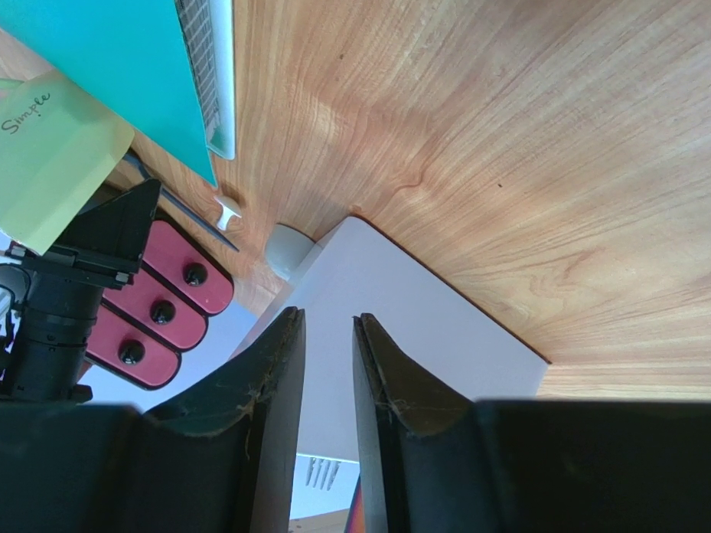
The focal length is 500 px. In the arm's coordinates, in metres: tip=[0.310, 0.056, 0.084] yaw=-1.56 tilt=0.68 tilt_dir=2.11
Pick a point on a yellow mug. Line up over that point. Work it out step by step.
Yellow mug: at (23, 168)
Where the gripper would land: (444, 144)
Gap right in the image ≈ -0.219 m
Gap up in the image ≈ -0.106 m
Image right, in the arm's axes = (cos(yaw), sin(yaw)) = (cos(-1.56), sin(-1.56)) = (0.011, -1.000)
Image up, in the arm's axes = (-sin(yaw), cos(yaw)) = (1.000, 0.011)
Move = gap right × image right + gap up × image up = -0.219 × (0.011, -1.000) + (-0.106) × (1.000, 0.011) = (-0.108, 0.218) m
Target = tip + move = (0.310, 0.056) + (-0.108, 0.218) = (0.202, 0.274) m
Length of the move = √((-0.108)² + 0.218²) = 0.243 m
Lined up before the move (within 0.02 m)? 0.243 ≥ 0.02, so no
